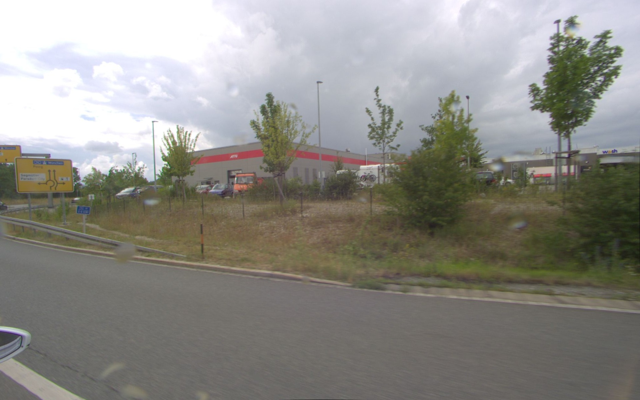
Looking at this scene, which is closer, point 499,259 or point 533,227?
point 499,259

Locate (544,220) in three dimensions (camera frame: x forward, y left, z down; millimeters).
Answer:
(9966, -6825, 418)

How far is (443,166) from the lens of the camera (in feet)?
34.1

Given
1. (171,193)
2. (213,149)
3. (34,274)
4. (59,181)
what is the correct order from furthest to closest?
(213,149)
(171,193)
(59,181)
(34,274)

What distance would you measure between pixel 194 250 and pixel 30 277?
358 centimetres

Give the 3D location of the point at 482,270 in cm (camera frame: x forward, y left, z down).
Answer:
(697, -345, 132)

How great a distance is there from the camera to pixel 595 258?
7.63 meters

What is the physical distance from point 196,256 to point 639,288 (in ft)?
31.7

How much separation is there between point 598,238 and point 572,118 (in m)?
6.65

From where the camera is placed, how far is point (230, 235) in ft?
38.9

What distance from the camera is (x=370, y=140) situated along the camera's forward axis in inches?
662

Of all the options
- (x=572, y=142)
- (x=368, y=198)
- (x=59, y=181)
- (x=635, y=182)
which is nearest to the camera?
(x=635, y=182)

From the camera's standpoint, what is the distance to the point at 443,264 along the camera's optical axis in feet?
24.0

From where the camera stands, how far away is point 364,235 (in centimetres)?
951

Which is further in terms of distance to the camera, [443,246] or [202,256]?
[443,246]

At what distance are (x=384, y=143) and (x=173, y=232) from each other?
426 inches

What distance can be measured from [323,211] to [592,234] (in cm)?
805

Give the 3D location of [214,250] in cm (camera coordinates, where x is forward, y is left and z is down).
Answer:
(955, 308, 124)

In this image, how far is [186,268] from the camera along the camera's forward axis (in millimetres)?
7919

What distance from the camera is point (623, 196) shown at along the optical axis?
6.80m

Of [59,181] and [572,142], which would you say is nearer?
[572,142]

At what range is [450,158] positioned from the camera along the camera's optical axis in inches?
406

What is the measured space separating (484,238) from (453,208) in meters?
1.32
